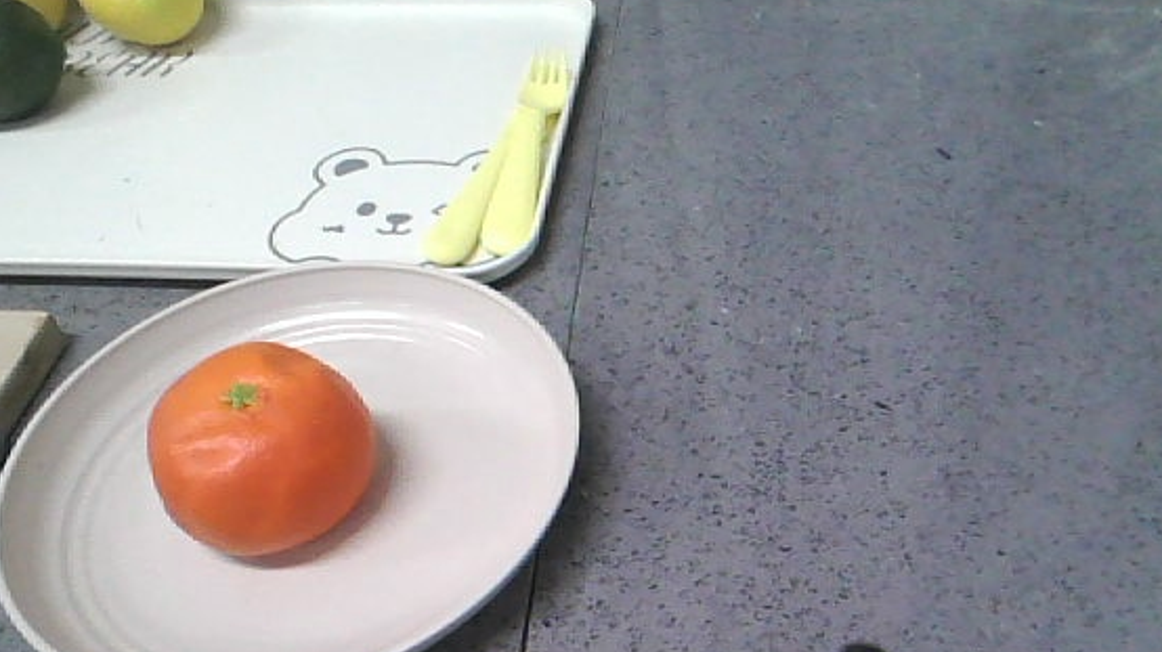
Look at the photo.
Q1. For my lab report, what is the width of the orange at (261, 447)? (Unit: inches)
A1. 2.8

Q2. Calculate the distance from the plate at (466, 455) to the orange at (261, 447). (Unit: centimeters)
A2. 7.3

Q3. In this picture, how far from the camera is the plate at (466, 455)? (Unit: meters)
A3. 0.374

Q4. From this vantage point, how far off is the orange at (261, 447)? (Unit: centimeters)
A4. 32.8

